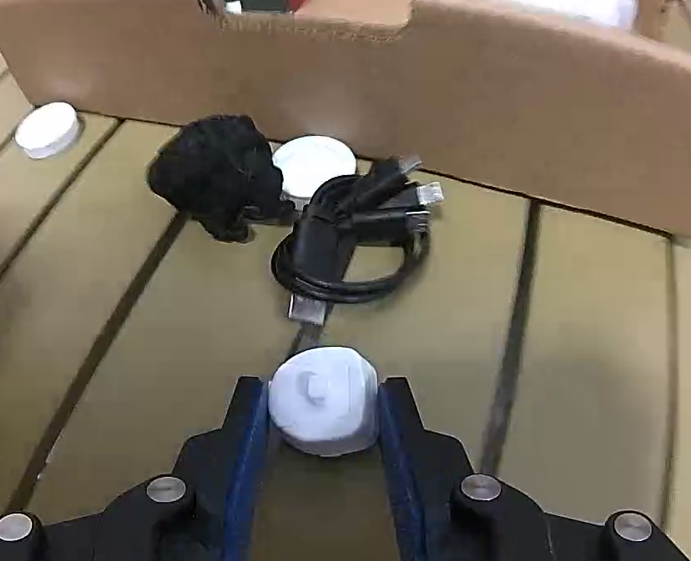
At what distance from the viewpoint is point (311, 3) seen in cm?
25.5

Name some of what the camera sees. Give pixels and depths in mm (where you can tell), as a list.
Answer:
- white cap (48,130): 193 mm
- coiled black cable (357,237)
- table (610,348): 147 mm
- cardboard tray (499,128): 157 mm
- white rounded plug (324,399): 119 mm
- white disc (315,167): 169 mm

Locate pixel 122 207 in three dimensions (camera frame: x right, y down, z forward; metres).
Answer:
(-0.084, -0.027, 0.179)

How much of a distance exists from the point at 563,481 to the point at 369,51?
138 millimetres

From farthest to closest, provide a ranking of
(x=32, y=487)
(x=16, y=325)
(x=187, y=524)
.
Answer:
1. (x=16, y=325)
2. (x=32, y=487)
3. (x=187, y=524)

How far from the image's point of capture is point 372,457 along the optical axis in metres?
0.130

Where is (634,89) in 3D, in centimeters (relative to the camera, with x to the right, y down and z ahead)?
(8.6, -5.5, 12.6)

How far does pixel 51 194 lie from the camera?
184mm

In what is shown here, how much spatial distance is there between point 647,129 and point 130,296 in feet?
0.576

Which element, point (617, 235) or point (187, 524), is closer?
point (187, 524)

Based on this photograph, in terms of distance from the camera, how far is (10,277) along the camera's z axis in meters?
0.162

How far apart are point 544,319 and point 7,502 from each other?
0.571 feet

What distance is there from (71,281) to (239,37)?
0.334 feet

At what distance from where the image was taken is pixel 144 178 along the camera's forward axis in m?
0.187

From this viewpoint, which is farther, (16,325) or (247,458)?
(16,325)

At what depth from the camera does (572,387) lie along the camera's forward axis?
14.1 cm

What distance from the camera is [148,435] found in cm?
13.3

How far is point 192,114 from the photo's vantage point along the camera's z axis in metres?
0.193
